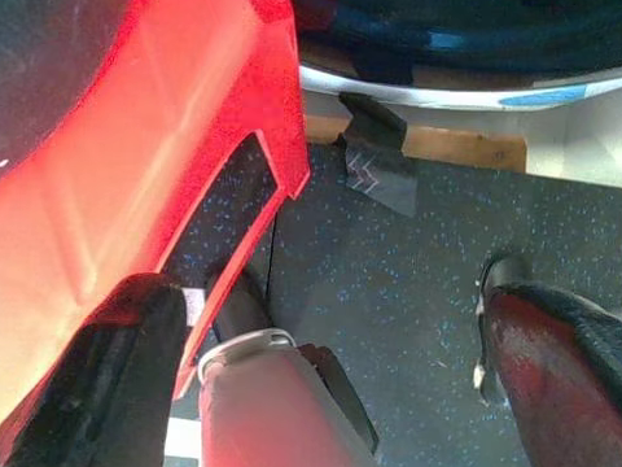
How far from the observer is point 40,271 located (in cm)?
18.7

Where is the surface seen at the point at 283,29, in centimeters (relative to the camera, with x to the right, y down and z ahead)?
(-1.3, -9.2, 24.2)

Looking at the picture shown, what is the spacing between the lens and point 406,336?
68.2 cm

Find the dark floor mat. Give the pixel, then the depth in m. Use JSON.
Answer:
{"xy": [454, 330], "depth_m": 0.690}

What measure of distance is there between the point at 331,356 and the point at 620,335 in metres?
0.239

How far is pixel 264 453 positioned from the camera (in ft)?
0.640

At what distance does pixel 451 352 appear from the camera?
69.1 centimetres

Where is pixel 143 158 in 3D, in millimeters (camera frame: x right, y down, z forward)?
(-63, -28, 196)

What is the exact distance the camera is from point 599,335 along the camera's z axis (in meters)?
0.074

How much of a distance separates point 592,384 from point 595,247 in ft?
2.403

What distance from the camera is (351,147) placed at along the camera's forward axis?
0.632 metres

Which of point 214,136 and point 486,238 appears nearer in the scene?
point 214,136

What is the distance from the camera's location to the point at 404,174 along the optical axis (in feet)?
2.054

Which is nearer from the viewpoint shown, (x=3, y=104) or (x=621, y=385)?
(x=621, y=385)

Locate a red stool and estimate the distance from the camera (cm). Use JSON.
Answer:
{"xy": [64, 267], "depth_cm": 18.8}

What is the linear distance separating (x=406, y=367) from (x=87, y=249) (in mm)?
559

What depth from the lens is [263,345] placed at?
0.338 m

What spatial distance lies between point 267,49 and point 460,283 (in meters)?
0.523

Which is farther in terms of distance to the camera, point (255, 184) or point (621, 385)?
point (255, 184)
